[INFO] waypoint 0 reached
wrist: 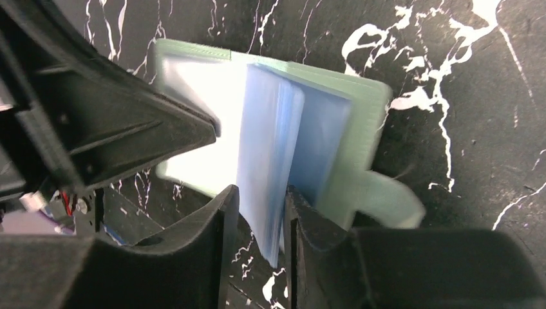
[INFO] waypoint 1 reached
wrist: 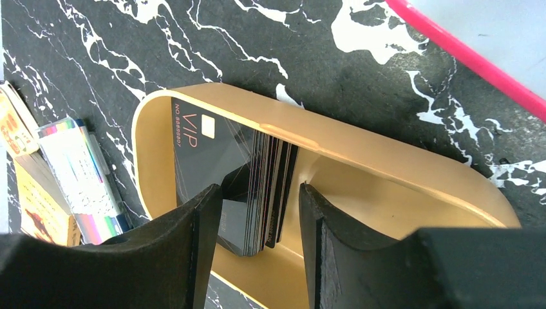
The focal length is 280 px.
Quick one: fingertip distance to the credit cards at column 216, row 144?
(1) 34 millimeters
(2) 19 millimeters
1
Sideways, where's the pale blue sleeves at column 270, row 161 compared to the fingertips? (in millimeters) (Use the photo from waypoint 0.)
7 millimeters to the right
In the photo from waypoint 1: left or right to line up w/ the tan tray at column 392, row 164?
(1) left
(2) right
2
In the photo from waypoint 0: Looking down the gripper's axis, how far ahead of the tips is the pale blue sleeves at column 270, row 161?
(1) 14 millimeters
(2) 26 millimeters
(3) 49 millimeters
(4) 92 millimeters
1
